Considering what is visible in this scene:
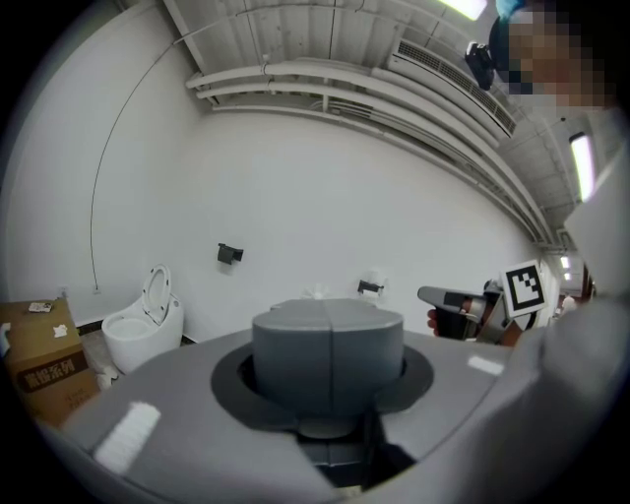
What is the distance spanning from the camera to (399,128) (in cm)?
110.8

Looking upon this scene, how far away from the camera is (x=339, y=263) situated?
115.0 centimetres

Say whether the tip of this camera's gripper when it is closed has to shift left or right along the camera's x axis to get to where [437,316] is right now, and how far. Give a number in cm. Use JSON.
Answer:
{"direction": "right", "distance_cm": 18.9}

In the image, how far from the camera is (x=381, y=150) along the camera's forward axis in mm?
1200

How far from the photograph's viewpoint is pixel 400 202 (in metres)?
1.187

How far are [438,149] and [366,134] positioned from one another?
2.673 feet

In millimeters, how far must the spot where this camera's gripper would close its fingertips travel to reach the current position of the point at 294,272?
1047

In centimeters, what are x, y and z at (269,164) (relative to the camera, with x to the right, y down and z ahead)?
(-42.2, -74.8, 115.1)

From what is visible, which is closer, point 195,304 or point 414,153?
point 195,304

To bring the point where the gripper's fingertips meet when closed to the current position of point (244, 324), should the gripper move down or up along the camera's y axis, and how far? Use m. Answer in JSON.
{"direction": "down", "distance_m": 0.568}

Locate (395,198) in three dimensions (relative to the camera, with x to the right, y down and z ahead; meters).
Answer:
(0.686, -0.464, 1.186)

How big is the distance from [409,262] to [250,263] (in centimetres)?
133.2

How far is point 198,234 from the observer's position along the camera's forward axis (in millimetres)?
1096

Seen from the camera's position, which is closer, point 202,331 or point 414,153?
point 202,331

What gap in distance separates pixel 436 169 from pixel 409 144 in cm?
42.1

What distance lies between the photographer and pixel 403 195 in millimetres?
1190

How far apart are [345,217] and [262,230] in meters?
0.670

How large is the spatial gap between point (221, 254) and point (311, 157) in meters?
1.089

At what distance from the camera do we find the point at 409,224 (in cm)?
118.3

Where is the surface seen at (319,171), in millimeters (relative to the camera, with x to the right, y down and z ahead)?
(15, -669, 1167)

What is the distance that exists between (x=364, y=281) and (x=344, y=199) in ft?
2.208

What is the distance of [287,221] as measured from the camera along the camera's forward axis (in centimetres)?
114.2

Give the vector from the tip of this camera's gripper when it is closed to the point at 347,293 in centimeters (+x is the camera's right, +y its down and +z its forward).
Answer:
(23.4, 29.3, 103.4)

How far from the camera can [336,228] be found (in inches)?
45.53
